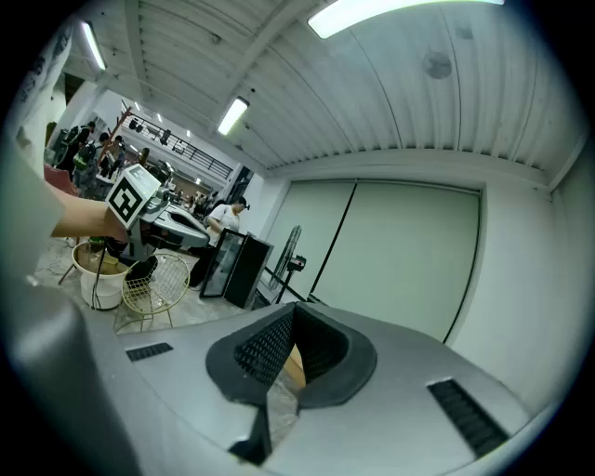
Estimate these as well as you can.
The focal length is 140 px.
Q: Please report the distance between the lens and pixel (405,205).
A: 1473 mm or so.
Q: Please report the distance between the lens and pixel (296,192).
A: 3025 mm or so.
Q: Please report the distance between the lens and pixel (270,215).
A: 3133 mm or so.
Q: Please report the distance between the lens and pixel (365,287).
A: 1524 mm or so.
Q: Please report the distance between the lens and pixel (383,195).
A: 1712 mm or so.
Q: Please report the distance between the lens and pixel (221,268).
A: 1758 mm or so.
